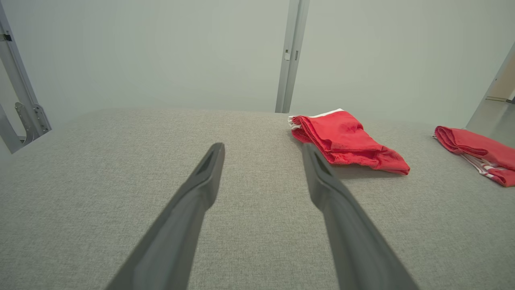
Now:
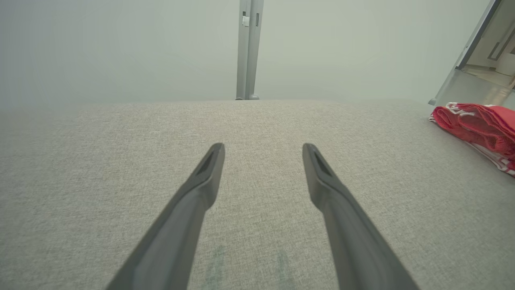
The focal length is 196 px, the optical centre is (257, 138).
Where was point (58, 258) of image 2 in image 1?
[190, 170]
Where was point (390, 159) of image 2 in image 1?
hidden
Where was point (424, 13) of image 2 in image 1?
[446, 49]
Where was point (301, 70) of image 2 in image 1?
[331, 95]
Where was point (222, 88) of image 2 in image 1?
[264, 106]
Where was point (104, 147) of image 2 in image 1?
[201, 130]
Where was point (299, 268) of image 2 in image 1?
[307, 191]
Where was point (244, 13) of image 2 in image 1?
[286, 51]
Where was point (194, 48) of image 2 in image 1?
[247, 76]
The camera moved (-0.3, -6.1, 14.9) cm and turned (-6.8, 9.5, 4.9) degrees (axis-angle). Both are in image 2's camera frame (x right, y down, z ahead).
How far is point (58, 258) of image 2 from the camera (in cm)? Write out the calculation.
Same point in image 1: (190, 170)
Lens distortion: too large to triangulate
Depth ≈ 13.0 cm
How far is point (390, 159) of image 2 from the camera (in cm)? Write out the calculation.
Same point in image 1: hidden, so can't triangulate
Depth ≈ 26.3 cm
